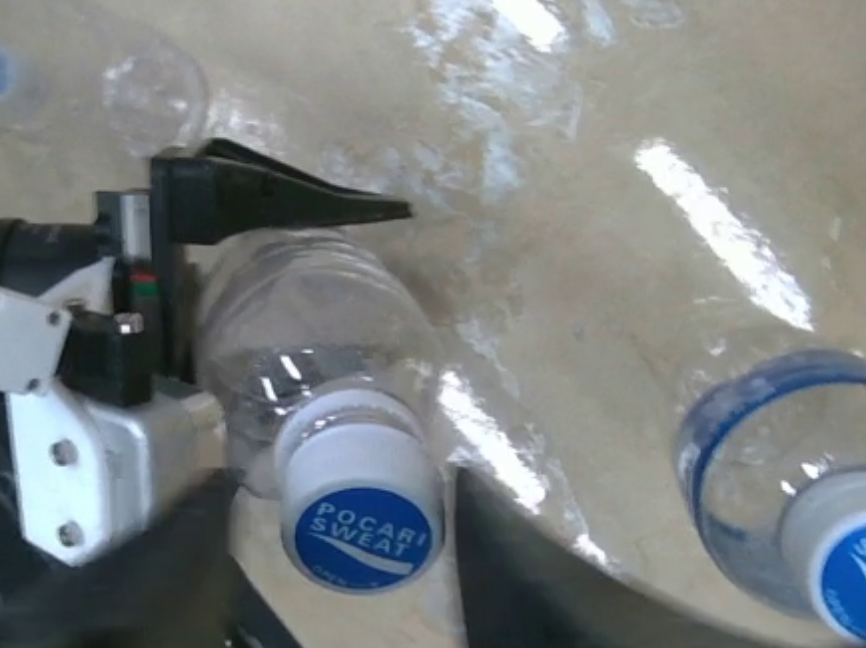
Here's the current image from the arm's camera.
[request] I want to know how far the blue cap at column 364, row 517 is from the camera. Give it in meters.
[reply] about 0.139 m
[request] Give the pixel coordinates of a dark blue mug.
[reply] not in frame
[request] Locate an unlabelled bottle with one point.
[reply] column 294, row 322
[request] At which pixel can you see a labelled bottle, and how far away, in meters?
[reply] column 783, row 471, 0.181 m
